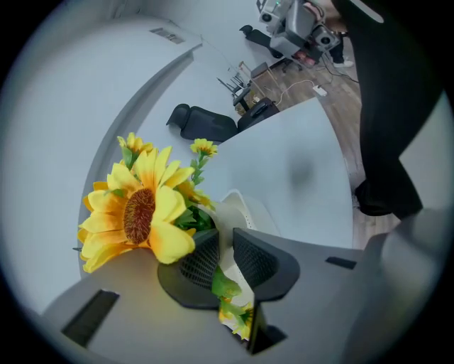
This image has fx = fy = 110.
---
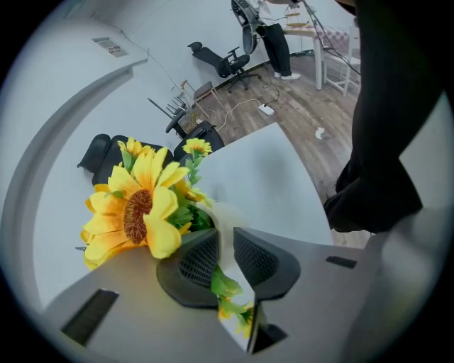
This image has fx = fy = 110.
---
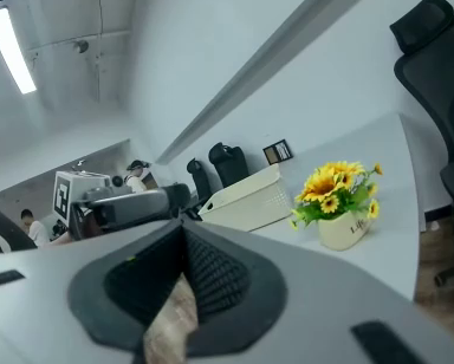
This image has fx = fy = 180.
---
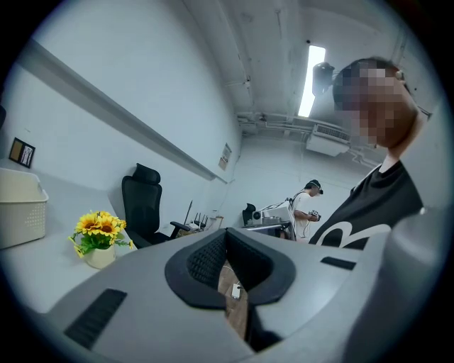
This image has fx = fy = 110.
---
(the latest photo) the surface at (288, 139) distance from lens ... 2.61 m
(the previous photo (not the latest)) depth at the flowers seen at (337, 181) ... 0.36 m
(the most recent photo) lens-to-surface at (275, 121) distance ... 2.27 m
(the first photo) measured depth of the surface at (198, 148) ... 0.13 m
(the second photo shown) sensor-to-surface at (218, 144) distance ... 0.67 m
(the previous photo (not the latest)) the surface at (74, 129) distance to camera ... 2.21 m
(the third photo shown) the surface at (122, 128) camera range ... 2.73 m
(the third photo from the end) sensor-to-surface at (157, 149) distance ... 0.79 m
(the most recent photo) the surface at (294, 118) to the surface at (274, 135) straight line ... 0.79 m
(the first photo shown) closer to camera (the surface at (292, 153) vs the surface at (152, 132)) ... the surface at (292, 153)
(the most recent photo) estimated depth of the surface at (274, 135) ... 2.75 m
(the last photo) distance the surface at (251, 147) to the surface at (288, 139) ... 1.07 m
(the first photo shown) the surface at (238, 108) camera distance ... 1.63 m
